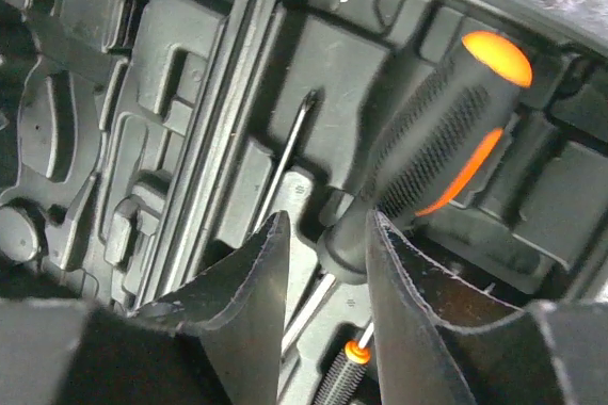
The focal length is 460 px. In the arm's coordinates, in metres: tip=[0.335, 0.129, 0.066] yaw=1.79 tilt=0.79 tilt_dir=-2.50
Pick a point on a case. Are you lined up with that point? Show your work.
Case: pixel (149, 53)
Where the gripper would land if lowered straight down: (343, 210)
Gap right in the image ≈ -0.098 m
Gap up in the image ≈ 0.057 m
Image right, in the arm's axes = (cos(yaw), sin(yaw)) = (cos(1.79), sin(1.79)) = (-0.217, 0.976)
Image up, in the arm's axes = (-sin(yaw), cos(yaw)) = (-0.976, -0.217)
Move = gap right × image right + gap up × image up = -0.098 × (-0.217, 0.976) + 0.057 × (-0.976, -0.217) = (-0.034, -0.108) m
Target = tip + move = (0.335, 0.129) + (-0.034, -0.108) = (0.301, 0.021) m
Length of the move = √((-0.034)² + (-0.108)²) = 0.113 m
Lined up (within 0.02 m)? 0.113 ≥ 0.02, so no
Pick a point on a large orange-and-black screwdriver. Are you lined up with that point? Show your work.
Large orange-and-black screwdriver: pixel (438, 139)
Where the gripper would land if lowered straight down: (343, 210)
Gap right in the image ≈ 0.033 m
Gap up in the image ≈ 0.027 m
Image right, in the arm's axes = (cos(yaw), sin(yaw)) = (cos(1.79), sin(1.79)) = (-0.217, 0.976)
Image up, in the arm's axes = (-sin(yaw), cos(yaw)) = (-0.976, -0.217)
Move = gap right × image right + gap up × image up = 0.033 × (-0.217, 0.976) + 0.027 × (-0.976, -0.217) = (-0.034, 0.026) m
Target = tip + move = (0.335, 0.129) + (-0.034, 0.026) = (0.301, 0.155) m
Length of the move = √((-0.034)² + 0.026²) = 0.043 m
Lined up (within 0.02 m)? 0.043 ≥ 0.02, so no
